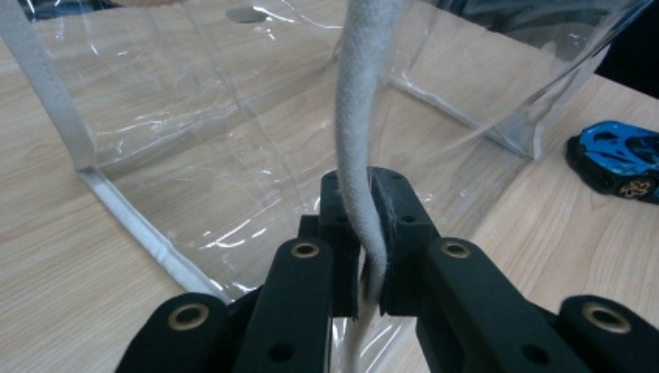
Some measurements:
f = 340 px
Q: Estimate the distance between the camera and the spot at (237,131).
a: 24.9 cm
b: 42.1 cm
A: a
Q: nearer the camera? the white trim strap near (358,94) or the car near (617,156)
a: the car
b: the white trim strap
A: b
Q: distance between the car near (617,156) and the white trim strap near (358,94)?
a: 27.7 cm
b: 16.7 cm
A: a
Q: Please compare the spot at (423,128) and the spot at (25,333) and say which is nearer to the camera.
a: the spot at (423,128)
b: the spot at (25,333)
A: b
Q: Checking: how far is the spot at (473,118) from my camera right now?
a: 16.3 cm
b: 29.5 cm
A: b
